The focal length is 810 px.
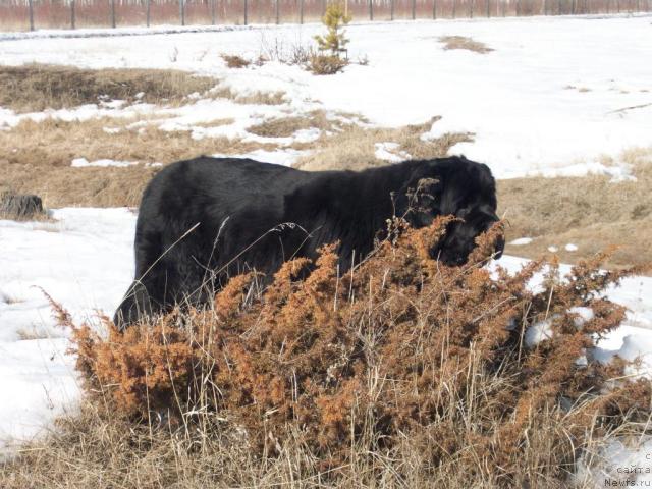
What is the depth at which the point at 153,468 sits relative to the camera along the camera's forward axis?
11.2ft

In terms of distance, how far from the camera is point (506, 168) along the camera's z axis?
14.9 meters

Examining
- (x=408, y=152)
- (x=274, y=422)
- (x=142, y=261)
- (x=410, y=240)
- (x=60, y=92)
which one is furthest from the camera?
(x=60, y=92)

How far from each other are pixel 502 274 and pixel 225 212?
1.79 m

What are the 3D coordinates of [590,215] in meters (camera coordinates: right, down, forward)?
(3.93, -0.43, 12.01)

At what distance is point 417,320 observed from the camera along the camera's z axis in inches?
156

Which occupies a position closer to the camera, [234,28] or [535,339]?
[535,339]

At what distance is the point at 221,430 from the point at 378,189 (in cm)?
187

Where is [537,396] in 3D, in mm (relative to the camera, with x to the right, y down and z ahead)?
(959, 691, 3662)

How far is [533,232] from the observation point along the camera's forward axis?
11586 mm

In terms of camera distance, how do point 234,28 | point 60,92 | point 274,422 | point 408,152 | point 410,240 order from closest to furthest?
point 274,422, point 410,240, point 408,152, point 60,92, point 234,28

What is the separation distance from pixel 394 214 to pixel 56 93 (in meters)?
21.6

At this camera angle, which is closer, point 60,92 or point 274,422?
point 274,422

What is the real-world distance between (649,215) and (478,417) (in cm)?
909

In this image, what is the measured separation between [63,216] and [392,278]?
7624 mm

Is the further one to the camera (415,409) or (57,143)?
(57,143)

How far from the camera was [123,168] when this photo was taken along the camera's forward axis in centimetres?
1602

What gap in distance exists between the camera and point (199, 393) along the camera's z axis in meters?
3.72

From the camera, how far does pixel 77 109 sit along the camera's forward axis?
23.0 meters

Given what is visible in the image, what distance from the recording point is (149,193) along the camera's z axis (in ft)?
17.3

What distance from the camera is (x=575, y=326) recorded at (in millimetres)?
4121

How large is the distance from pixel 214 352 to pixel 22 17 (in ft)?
139

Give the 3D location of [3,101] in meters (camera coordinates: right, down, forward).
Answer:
(-9.25, -4.11, 23.16)
